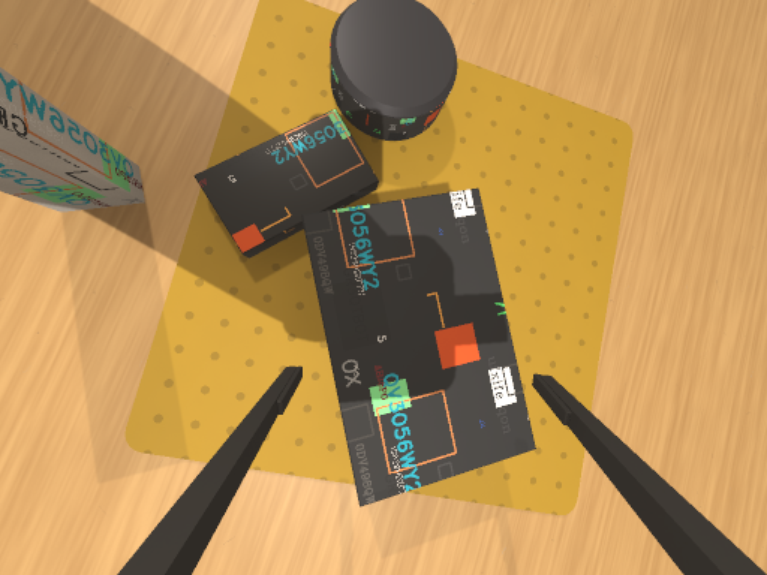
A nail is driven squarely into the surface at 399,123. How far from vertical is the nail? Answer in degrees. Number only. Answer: 88
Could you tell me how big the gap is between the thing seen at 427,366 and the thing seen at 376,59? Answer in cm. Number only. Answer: 6
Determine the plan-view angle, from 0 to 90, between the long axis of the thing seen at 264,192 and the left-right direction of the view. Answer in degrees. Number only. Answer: 32
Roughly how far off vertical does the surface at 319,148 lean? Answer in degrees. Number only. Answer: 90
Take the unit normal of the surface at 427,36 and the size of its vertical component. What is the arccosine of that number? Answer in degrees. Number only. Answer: 0
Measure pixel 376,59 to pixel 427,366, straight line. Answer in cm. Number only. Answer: 19
